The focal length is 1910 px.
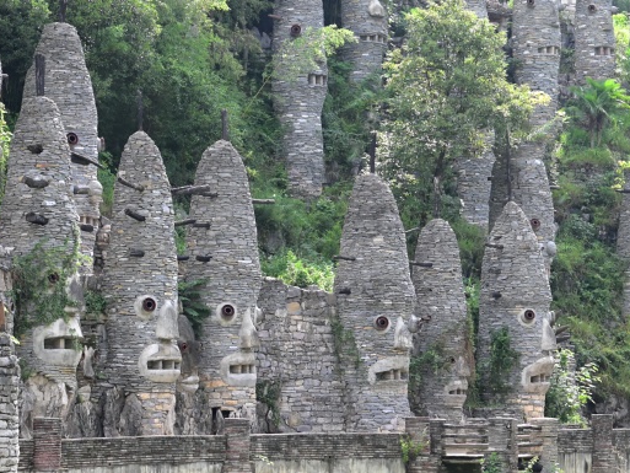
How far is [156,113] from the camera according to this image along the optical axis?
151 feet

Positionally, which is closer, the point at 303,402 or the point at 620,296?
the point at 303,402

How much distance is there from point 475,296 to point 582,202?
10948 mm

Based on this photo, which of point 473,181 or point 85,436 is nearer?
point 85,436

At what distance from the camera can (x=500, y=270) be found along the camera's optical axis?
1799 inches

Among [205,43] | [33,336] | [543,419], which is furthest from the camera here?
[205,43]

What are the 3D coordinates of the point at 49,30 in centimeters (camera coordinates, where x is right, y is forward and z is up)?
(-541, 3889, 421)

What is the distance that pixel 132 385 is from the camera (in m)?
36.2

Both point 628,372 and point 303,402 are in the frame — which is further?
point 628,372

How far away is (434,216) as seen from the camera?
48299 mm

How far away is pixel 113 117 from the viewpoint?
45.2 m

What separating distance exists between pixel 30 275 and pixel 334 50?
23.9 m

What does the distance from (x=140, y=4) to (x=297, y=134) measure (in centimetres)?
923

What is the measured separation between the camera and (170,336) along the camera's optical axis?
119 ft

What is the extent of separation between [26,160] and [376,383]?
379 inches

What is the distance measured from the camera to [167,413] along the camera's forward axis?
120 ft

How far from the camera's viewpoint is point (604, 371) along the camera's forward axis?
1957 inches

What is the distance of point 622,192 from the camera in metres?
55.4

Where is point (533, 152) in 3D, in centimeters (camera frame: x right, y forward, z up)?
(620, 5435, 237)

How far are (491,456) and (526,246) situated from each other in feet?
32.3

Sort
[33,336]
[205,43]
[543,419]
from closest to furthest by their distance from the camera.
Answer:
[33,336], [543,419], [205,43]

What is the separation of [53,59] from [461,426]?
36.1ft

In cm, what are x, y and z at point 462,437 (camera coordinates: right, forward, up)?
(283, 3670, -386)
